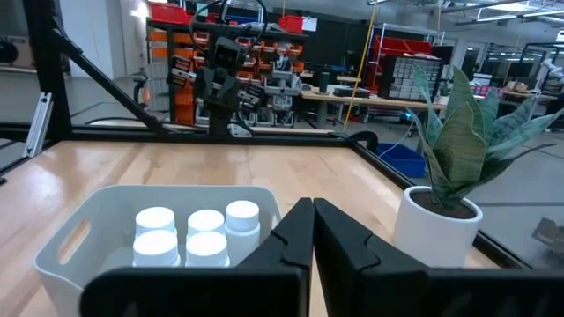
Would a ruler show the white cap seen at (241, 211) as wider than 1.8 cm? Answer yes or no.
yes
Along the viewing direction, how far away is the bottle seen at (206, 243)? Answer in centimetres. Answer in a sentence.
Measured from the camera, the bottle seen at (206, 243) is 24.9 cm away.
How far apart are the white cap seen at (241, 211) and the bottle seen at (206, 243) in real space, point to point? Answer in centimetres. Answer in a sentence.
The distance from the white cap seen at (241, 211) to the bottle seen at (206, 243) is 6.1 cm.
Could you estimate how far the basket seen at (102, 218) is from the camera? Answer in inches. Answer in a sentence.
The basket seen at (102, 218) lies at roughly 12.2 in from the camera.
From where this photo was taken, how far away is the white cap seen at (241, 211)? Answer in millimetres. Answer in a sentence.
Looking through the camera, the white cap seen at (241, 211) is about 302 mm away.
